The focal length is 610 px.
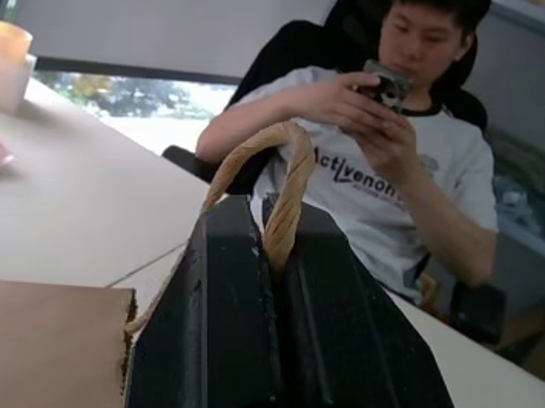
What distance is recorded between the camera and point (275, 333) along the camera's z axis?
0.211 ft

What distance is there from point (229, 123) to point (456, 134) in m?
0.427

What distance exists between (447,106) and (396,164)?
0.403 meters

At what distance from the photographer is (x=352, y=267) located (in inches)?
2.97

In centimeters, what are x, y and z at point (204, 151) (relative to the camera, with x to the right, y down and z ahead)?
(-13.1, -10.2, 114.8)

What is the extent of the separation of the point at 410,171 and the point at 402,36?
0.313 m

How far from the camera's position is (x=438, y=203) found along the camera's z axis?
990 millimetres

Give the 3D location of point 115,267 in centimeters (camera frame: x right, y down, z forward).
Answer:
(-13.4, 5.4, 50.7)

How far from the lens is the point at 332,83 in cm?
90.9

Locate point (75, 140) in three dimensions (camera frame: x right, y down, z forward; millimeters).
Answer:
(-243, -79, 723)

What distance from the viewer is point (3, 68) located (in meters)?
0.656

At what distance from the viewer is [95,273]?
48.4 centimetres

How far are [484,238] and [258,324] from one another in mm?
1074

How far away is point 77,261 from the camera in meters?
0.487

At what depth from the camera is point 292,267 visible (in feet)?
0.241

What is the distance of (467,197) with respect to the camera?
3.736ft
